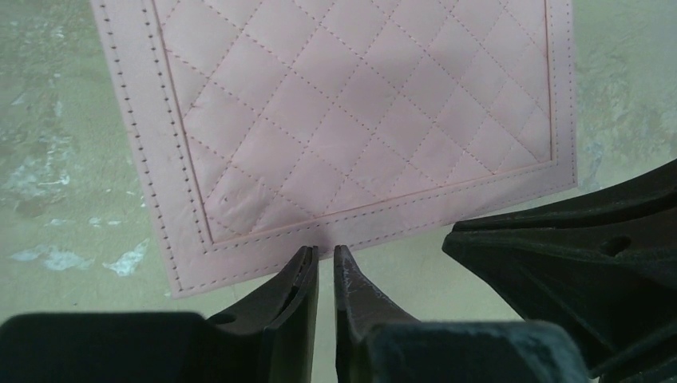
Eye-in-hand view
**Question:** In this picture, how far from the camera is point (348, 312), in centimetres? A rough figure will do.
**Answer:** 8

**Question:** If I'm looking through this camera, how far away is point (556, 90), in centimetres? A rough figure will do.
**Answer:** 19

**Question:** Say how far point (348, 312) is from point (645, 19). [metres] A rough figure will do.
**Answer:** 0.46

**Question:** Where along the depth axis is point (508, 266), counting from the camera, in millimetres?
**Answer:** 152

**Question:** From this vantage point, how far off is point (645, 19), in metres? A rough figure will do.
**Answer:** 0.35

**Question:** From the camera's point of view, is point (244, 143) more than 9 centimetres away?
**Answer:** Yes.

